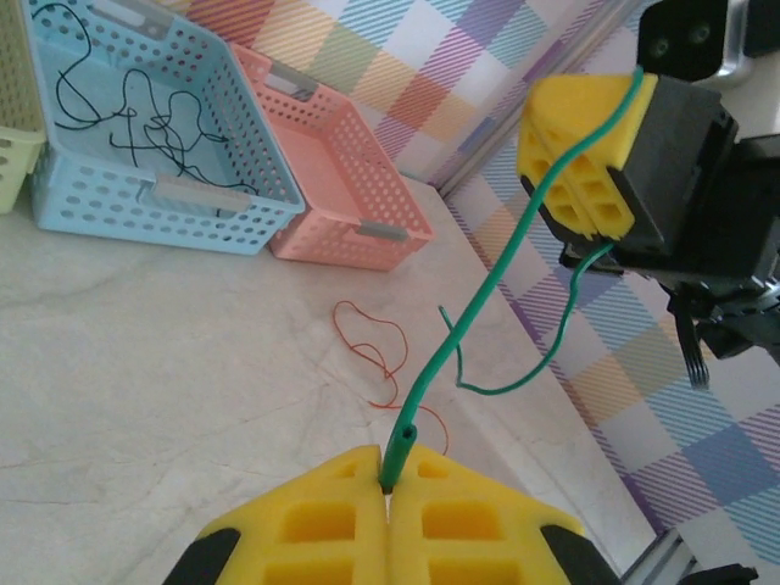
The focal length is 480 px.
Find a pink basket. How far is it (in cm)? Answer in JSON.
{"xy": [361, 222], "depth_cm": 50.4}
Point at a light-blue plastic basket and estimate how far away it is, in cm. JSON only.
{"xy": [90, 189], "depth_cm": 33.8}
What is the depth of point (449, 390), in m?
0.568
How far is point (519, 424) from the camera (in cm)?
62.0
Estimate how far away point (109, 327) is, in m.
0.344
